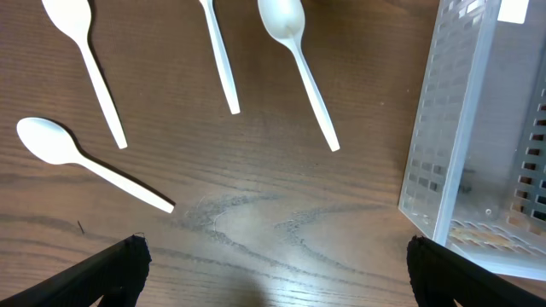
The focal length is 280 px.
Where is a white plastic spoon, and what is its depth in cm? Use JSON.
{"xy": [46, 139], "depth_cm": 26.4}
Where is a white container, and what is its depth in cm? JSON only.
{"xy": [473, 196], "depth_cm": 27.1}
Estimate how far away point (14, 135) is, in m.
0.265
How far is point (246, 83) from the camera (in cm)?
26.0
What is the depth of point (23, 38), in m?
0.255
